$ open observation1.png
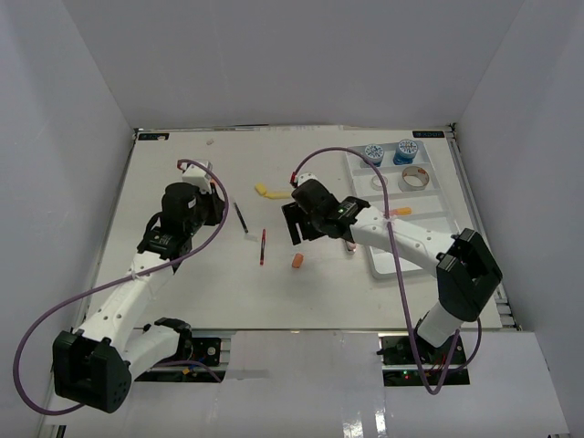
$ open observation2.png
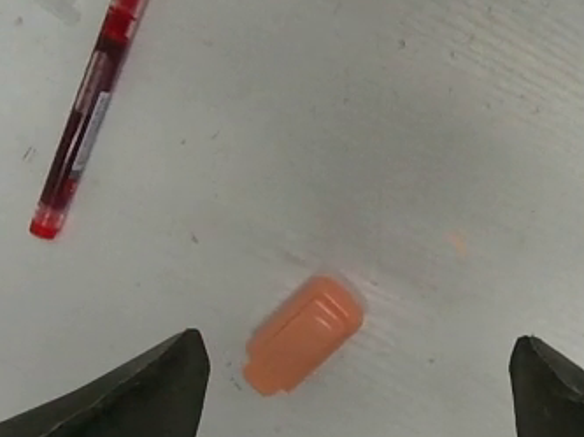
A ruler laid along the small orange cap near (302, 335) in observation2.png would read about 5.0 cm.
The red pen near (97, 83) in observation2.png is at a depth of 23.1 cm.
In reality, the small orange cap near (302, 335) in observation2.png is 2.6 cm wide.
